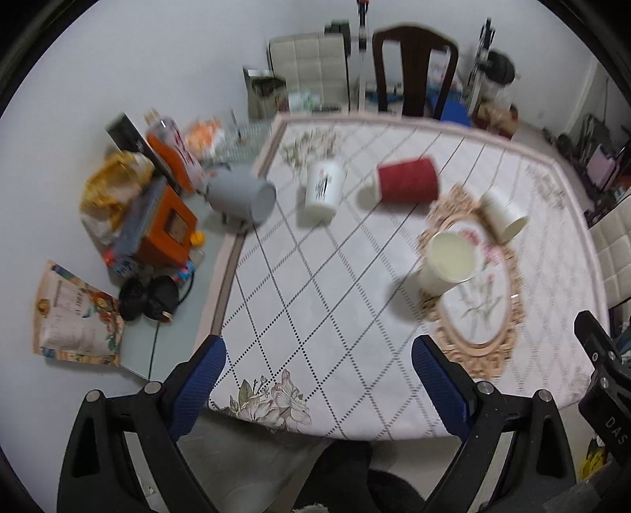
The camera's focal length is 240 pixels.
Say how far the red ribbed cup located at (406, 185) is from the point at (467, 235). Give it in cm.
14.9 cm

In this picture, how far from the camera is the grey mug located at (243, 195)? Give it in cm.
37.3 cm

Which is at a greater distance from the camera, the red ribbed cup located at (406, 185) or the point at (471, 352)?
the red ribbed cup located at (406, 185)

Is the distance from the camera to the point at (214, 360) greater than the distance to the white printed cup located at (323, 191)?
nope

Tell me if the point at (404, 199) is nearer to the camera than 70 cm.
yep

